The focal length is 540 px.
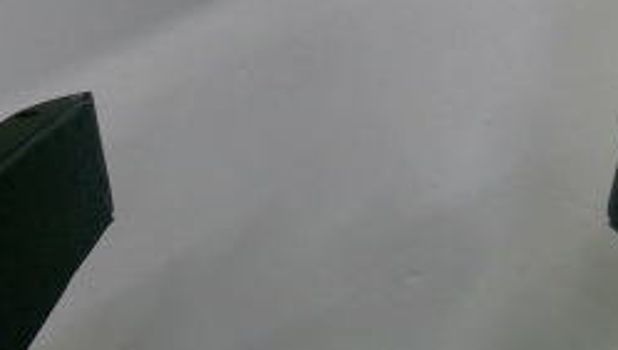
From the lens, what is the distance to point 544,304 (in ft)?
0.38

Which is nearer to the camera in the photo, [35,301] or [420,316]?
[35,301]

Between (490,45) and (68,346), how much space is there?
5.03 inches

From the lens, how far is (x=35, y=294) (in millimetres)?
77

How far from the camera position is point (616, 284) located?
117 millimetres

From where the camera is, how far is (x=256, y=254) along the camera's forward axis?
12.5 cm

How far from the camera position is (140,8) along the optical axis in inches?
6.29

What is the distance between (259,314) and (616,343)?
75 millimetres

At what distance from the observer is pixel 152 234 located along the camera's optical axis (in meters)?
0.13

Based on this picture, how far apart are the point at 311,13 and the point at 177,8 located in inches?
1.59

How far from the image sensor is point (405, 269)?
0.12 meters

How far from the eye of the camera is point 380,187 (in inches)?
5.13

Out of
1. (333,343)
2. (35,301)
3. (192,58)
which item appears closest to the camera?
(35,301)

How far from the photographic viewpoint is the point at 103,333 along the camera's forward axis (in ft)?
0.39

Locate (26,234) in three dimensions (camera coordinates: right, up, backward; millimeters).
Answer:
(-38, -8, -74)

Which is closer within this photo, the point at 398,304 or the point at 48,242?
the point at 48,242

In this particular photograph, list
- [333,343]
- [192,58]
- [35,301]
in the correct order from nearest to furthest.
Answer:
[35,301], [333,343], [192,58]

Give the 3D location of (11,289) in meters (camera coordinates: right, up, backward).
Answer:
(-0.038, -0.015, -0.072)

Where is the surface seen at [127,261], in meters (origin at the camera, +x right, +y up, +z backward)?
(-0.041, -0.020, -0.126)

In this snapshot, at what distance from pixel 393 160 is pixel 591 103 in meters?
0.06

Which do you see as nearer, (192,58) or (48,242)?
(48,242)

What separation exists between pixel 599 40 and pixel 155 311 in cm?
13.5
